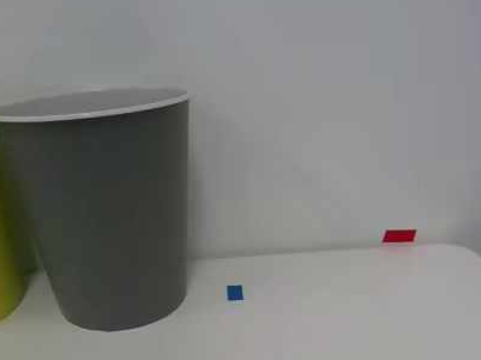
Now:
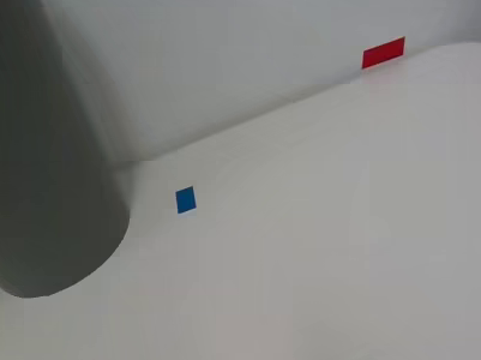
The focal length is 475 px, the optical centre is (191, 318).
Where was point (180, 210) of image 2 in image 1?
[230, 298]
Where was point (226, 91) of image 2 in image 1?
[280, 227]
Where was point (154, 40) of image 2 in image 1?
[241, 176]
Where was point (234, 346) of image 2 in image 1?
out of view
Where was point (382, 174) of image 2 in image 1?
[393, 311]
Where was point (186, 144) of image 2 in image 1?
[238, 257]
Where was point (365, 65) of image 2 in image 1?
[385, 240]
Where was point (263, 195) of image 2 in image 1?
[299, 303]
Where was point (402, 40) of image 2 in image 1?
[414, 231]
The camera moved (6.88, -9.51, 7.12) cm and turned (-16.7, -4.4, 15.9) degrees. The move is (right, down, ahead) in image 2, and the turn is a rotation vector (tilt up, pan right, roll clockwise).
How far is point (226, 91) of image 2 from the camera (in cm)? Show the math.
In image 1: (280, 227)
Lens distortion: small
Without the rotation = (280, 227) rotated by (16.7, 4.4, -15.9) degrees = (278, 39)
Parallax in x = 278 - 226 = 52 px
Pixels from centre = 278 - 191 = 87 px
Depth = (focal length × move right - pixels from centre × move ahead) / parallax = (475 × 6.88 - 87 × 7.12) / 52 = (3268 - 619.44) / 52 = 2648.56 / 52 = 50.9 cm
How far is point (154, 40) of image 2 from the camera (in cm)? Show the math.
In image 1: (241, 176)
Lens distortion: small
Without the rotation = (241, 176) rotated by (16.7, 4.4, -15.9) degrees = (220, -11)
Parallax in x = 220 - 154 = 66 px
Pixels from centre = 220 - 191 = 29 px
Depth = (focal length × move right - pixels from centre × move ahead) / parallax = (475 × 6.88 - 29 × 7.12) / 66 = (3268 - 206.48) / 66 = 3061.52 / 66 = 46.4 cm
